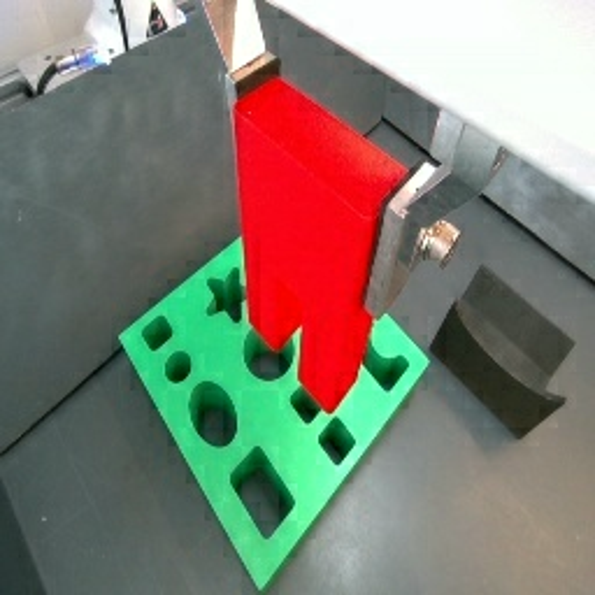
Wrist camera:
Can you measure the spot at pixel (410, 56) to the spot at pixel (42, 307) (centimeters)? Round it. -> 39 cm
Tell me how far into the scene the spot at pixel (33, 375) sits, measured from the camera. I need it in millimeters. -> 361 mm
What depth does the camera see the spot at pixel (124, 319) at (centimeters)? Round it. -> 42 cm
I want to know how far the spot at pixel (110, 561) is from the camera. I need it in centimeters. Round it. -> 33 cm
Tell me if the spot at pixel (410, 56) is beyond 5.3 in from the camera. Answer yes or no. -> No
